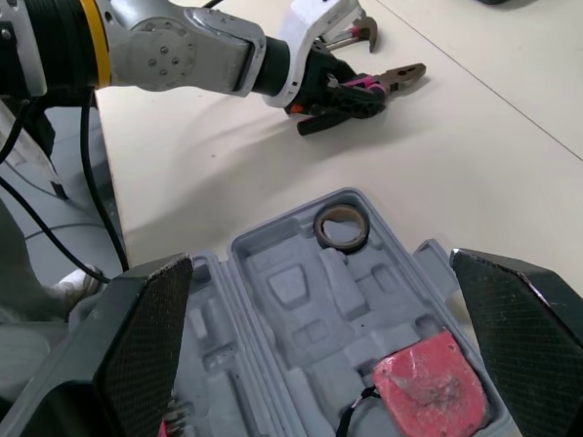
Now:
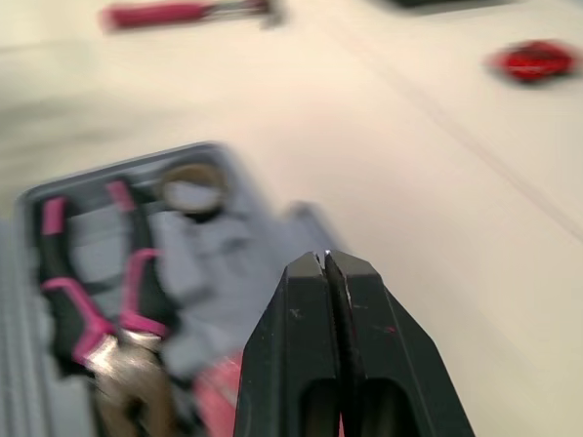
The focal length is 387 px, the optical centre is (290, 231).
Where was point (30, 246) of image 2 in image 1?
[243, 279]
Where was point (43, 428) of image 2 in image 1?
[288, 396]
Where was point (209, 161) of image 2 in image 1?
[349, 202]
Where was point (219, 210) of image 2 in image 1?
[363, 243]
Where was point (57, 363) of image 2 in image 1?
[282, 357]
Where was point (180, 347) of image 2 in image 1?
[354, 346]
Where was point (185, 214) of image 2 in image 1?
[337, 248]
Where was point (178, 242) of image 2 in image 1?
[337, 270]
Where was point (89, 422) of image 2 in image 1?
[311, 394]
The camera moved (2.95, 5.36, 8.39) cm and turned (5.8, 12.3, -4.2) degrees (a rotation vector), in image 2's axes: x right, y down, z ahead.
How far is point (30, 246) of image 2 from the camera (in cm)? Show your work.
Same point in image 1: (243, 279)
Lens distortion: small
Corrected for the turn = (243, 279) rotated by (-5.8, -12.3, 4.2) degrees = (148, 316)
Disparity in x = 148 - 30 = 118 px
Pixels from centre = 148 - 290 = -142 px
Depth = (focal length · move right - pixels from centre · move ahead) / disparity = (387 · 2.95 - (-142) · 8.39) / 118 = (1141.65 - (-1191.38)) / 118 = 2333.03 / 118 = 19.8 cm
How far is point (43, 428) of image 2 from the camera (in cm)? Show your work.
Same point in image 1: (288, 396)
Lens distortion: small
Corrected for the turn = (288, 396) rotated by (-5.8, -12.3, 4.2) degrees = (186, 446)
Disparity in x = 186 - 43 = 143 px
Pixels from centre = 186 - 290 = -104 px
Depth = (focal length · move right - pixels from centre · move ahead) / disparity = (387 · 2.95 - (-104) · 8.39) / 143 = (1141.65 - (-872.56)) / 143 = 2014.21 / 143 = 14.1 cm
